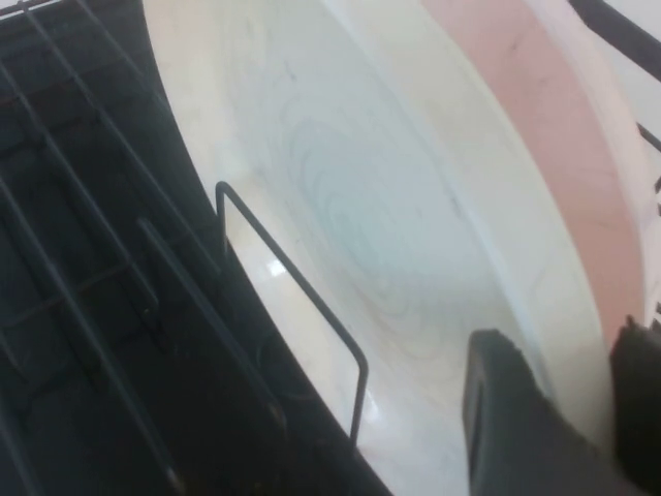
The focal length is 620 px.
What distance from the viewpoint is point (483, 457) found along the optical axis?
0.072 m

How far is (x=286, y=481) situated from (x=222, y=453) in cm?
2.7

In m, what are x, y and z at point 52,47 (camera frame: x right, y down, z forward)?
(-0.146, -0.113, 0.341)

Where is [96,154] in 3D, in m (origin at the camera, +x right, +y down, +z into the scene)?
(-0.112, -0.050, 0.311)

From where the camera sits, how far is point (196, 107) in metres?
0.233

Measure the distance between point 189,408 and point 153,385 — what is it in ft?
0.059

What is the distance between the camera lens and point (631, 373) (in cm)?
10.5

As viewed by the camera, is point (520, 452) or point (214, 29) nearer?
point (520, 452)

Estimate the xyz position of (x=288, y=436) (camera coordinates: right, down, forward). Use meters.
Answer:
(-0.013, 0.073, 0.251)

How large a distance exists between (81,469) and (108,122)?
0.171 metres

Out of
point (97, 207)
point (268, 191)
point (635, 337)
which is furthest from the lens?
point (97, 207)

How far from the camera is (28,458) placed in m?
0.238

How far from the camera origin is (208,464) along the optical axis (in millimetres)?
242

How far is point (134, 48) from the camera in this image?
0.350m

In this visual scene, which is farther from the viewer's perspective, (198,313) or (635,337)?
(198,313)

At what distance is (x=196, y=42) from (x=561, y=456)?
17.9 centimetres

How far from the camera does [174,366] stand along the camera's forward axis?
26.1 cm

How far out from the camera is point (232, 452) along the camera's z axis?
24.6cm

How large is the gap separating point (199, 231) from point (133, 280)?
1.44 inches

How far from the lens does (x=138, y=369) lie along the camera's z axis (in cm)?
25.9

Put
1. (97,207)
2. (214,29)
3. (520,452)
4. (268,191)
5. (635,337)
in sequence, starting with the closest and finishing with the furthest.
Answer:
(520,452) → (635,337) → (214,29) → (268,191) → (97,207)

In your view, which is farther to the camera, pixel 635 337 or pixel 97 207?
pixel 97 207
